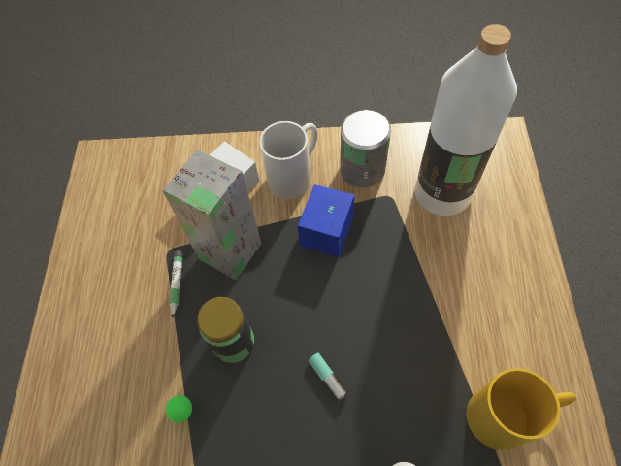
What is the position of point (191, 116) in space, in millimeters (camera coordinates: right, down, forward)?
(-428, -417, 1845)

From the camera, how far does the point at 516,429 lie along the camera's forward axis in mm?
673

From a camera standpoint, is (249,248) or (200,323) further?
(249,248)

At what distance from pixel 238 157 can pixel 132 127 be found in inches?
45.77

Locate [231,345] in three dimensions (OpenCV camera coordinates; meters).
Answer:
(-0.101, 0.142, 0.655)

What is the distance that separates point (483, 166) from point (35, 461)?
2.384 ft

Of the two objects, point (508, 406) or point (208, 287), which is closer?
point (508, 406)

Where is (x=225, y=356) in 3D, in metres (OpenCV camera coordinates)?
(-0.115, 0.167, 0.695)

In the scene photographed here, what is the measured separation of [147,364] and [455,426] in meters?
0.424

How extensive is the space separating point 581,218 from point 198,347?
1291mm

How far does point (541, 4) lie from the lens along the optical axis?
202.2cm

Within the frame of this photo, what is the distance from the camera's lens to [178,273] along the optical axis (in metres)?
0.783

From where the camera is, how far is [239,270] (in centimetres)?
78.1

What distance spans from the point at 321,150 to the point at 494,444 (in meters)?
0.510

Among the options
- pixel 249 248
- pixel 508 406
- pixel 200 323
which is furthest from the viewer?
pixel 249 248

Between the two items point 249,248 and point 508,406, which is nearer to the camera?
point 508,406

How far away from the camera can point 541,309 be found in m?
0.751

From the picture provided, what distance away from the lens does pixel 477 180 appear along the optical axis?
76.2 cm

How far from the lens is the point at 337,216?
0.758 metres

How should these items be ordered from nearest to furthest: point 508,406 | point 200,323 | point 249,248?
point 200,323 → point 508,406 → point 249,248

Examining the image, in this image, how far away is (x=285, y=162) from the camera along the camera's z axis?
30.08 inches

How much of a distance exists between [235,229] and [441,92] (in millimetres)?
313

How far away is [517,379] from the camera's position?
2.083ft
